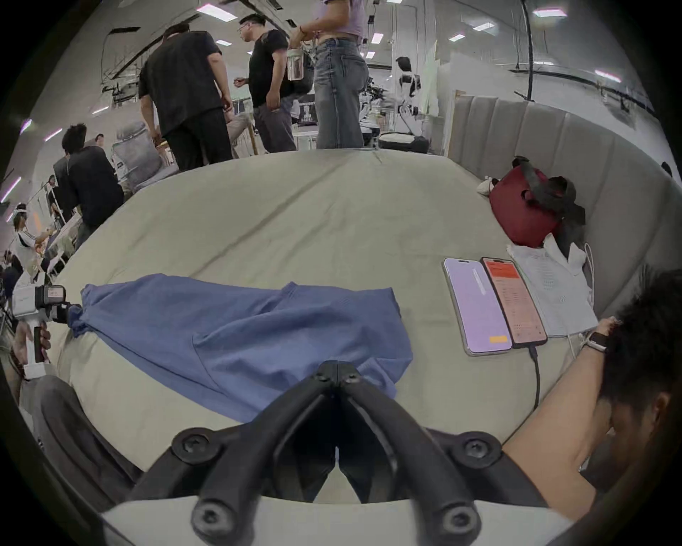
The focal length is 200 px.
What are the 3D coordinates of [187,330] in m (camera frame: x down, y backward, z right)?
(0.069, -0.193, -0.186)

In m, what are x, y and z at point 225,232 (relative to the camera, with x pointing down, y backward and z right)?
(-0.080, -0.353, -0.229)

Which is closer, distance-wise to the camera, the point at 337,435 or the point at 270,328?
the point at 337,435

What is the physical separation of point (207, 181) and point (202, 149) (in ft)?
1.84

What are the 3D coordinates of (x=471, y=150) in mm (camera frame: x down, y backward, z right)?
(-502, -612, 533)

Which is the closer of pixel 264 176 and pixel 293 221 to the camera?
pixel 293 221

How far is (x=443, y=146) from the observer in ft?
7.55

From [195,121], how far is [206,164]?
30.1 centimetres

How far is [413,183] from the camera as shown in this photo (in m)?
0.52

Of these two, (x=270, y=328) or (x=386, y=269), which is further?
(x=386, y=269)

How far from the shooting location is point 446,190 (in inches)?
19.49

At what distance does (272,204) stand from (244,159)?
25.54 inches

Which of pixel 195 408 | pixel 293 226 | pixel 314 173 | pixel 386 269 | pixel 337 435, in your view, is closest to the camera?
pixel 337 435

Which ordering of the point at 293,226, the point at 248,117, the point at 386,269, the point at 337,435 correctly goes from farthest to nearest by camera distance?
1. the point at 248,117
2. the point at 293,226
3. the point at 386,269
4. the point at 337,435

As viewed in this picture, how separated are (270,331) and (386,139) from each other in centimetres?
292.3

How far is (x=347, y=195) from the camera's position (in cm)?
44.8

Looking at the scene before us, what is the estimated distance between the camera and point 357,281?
265 mm

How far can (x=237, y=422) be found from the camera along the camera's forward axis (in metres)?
0.14

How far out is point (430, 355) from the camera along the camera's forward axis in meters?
0.19

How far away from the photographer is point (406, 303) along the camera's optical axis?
24.0cm

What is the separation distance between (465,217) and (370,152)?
0.60 meters

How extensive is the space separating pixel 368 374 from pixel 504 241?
395 mm

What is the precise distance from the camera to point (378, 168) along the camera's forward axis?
611 millimetres
